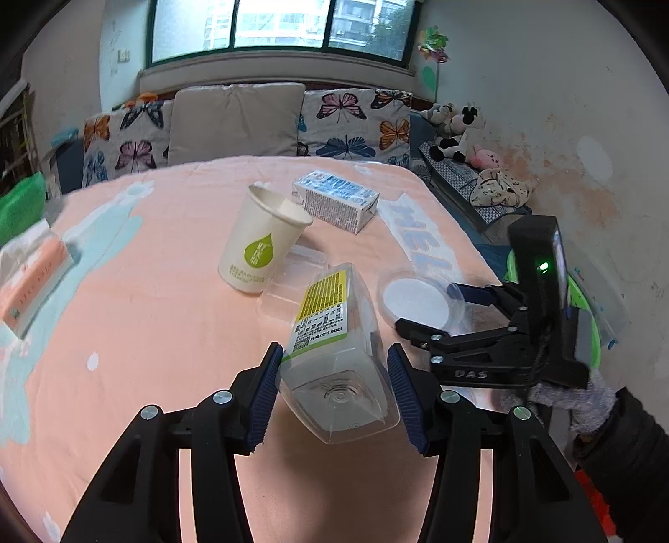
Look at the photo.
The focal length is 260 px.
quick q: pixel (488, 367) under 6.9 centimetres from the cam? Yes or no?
no

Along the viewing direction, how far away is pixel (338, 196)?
roughly 31.7 centimetres

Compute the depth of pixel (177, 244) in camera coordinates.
roughly 28.2 centimetres

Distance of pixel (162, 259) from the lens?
roughly 26.2 centimetres

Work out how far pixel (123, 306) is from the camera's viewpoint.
roughly 21.1 centimetres

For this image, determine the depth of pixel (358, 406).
roughly 11.1 centimetres

